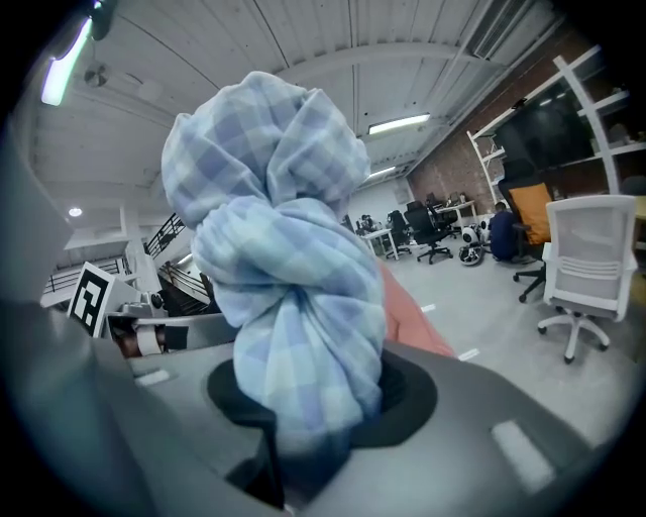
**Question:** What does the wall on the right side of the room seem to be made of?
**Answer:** It seems to be made of brick.

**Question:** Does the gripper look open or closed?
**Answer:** Closed, pinching the cloth.

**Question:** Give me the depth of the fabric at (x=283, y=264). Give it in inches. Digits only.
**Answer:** 2.6

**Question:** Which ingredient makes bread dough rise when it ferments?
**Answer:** Yeast

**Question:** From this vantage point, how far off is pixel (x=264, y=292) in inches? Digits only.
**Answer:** 2.8

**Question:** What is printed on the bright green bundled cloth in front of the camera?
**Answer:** The cloth is blue plaid, not green.

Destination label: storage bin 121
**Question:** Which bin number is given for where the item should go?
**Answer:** 121

